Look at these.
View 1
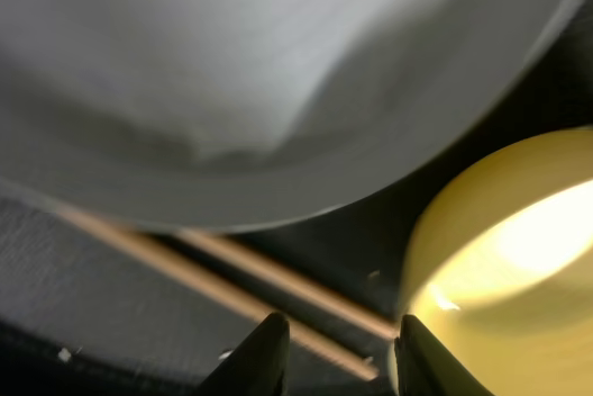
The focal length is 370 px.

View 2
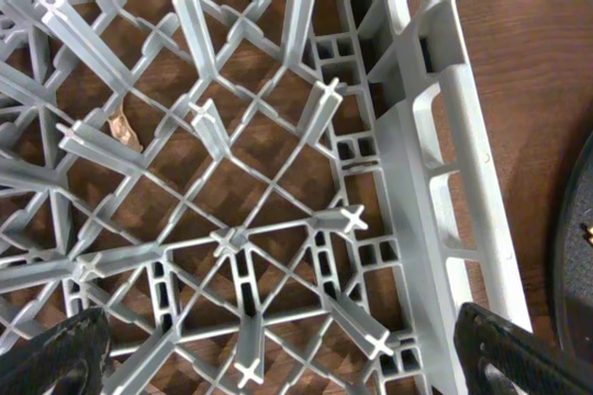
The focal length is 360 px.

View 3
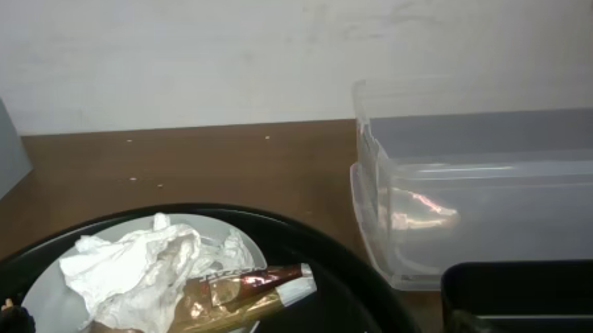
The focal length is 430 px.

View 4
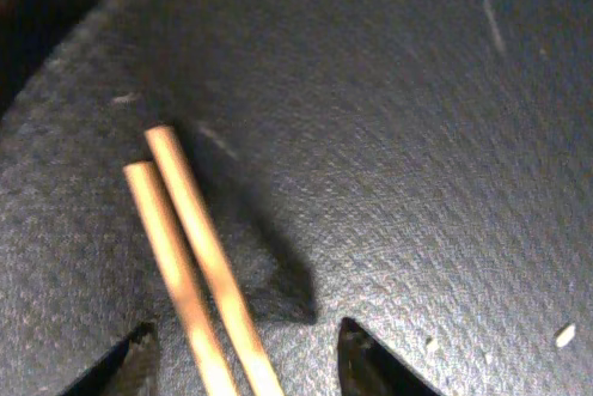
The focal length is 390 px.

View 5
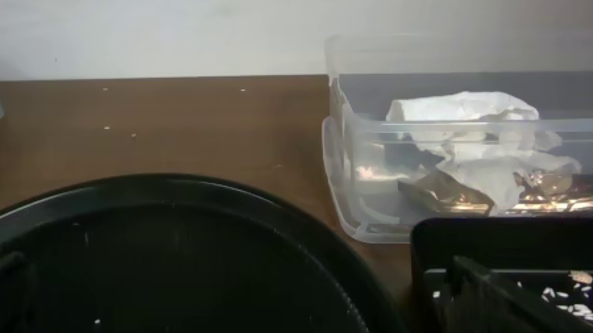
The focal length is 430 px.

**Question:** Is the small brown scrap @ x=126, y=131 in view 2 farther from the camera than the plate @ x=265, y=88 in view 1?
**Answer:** Yes

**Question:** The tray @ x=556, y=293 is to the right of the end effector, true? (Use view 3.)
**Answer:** Yes

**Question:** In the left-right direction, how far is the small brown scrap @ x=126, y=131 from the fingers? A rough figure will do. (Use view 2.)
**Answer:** Left by 10 cm

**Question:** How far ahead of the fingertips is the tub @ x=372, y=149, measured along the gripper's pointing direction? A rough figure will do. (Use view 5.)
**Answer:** 18 cm

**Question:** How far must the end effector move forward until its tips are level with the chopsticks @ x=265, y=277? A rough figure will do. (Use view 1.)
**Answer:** 5 cm

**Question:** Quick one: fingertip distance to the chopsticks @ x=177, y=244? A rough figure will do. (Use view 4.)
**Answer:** 3 cm

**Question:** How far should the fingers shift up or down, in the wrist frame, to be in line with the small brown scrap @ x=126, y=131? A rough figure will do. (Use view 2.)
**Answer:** Up by 1 cm

